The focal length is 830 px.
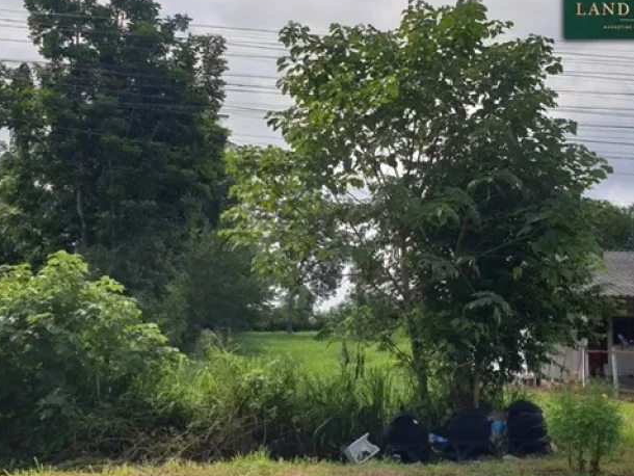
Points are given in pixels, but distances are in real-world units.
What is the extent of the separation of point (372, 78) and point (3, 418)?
5.61 metres

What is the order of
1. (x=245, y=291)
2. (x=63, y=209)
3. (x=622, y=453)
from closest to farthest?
(x=622, y=453) < (x=63, y=209) < (x=245, y=291)

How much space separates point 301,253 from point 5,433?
12.9 ft

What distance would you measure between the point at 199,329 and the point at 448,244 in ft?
55.3

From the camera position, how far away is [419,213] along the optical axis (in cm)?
852

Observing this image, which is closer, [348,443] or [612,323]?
[348,443]

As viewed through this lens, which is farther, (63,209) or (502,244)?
(63,209)

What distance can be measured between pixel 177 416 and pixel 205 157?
13.1 m

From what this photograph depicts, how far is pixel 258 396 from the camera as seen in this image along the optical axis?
9.11 metres

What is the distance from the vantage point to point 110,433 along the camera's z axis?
8.98m

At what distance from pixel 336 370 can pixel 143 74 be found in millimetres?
9487

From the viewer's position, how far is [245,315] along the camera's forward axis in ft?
87.7

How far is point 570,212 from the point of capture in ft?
28.3

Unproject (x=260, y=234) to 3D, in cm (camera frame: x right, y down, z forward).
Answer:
(-67, -4, 979)

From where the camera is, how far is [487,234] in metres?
9.13

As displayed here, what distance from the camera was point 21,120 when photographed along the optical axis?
63.1 feet

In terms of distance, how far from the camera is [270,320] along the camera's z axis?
2172cm

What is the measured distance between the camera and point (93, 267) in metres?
17.8

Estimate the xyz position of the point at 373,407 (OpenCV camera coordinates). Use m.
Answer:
(0.64, 1.92, 9.31)

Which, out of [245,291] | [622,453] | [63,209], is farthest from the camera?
[245,291]

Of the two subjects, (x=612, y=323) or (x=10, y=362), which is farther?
(x=612, y=323)

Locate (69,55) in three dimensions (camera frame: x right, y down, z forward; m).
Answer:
(-4.67, -3.44, 15.57)

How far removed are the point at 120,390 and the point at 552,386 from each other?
5.02m
